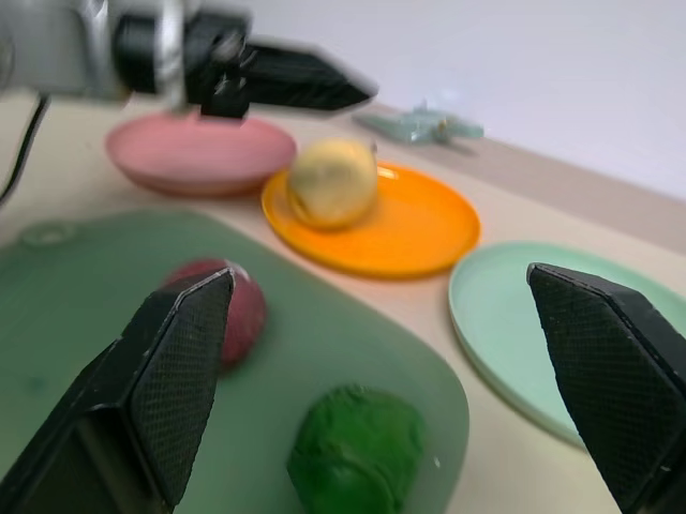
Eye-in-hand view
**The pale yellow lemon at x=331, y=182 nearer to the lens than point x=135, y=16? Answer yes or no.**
no

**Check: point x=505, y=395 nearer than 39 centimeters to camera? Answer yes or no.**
yes

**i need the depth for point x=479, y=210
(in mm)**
about 438 millimeters

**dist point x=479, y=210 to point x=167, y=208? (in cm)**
about 30 centimeters

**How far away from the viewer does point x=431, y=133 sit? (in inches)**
about 24 inches

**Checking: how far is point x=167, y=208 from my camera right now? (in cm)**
about 36 centimeters

